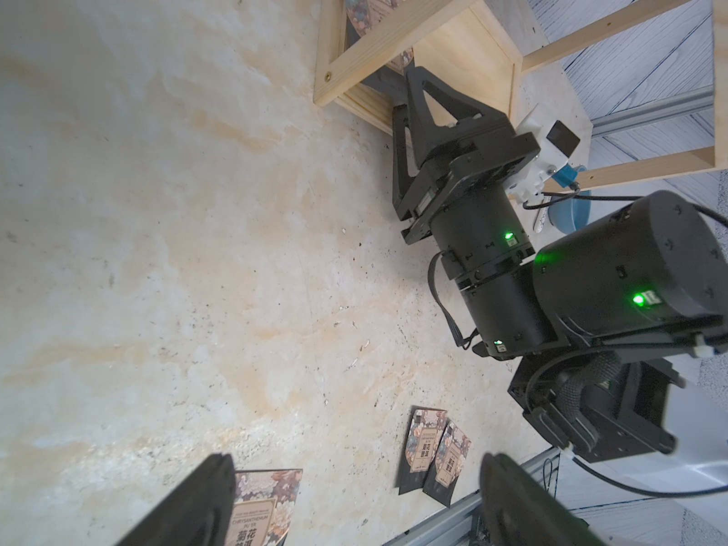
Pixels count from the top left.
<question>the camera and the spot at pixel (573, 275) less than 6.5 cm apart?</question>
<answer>nope</answer>
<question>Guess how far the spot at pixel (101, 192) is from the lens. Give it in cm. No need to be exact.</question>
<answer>Roughly 16 cm.</answer>
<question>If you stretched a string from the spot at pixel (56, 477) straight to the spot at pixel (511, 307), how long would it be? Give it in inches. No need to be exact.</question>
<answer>Somewhere around 11 in.</answer>
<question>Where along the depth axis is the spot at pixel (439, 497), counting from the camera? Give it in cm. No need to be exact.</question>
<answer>The depth is 38 cm.</answer>
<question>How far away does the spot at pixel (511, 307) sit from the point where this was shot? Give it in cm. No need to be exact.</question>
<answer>About 19 cm.</answer>
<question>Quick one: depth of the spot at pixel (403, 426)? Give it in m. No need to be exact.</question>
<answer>The spot at pixel (403, 426) sits about 0.34 m away.</answer>
